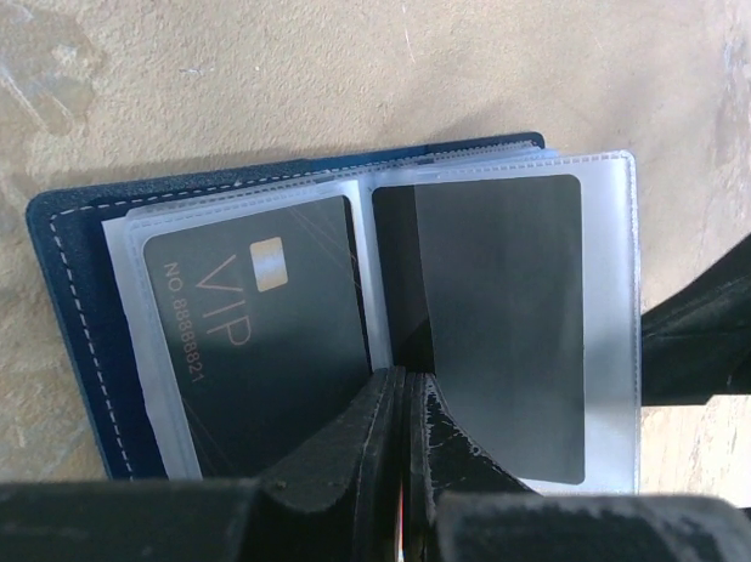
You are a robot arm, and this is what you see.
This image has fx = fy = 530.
> Looking at the image, is the card holder located at (69, 211) situated on the gripper's left or right?
Left
> how much left or right till im lined up with the dark card located at (255, 279)
Report lengths in centimetres.
Left 3.1 centimetres
> The dark card located at (255, 279) is how far from the camera? Report lengths in centimetres.
11.5 centimetres
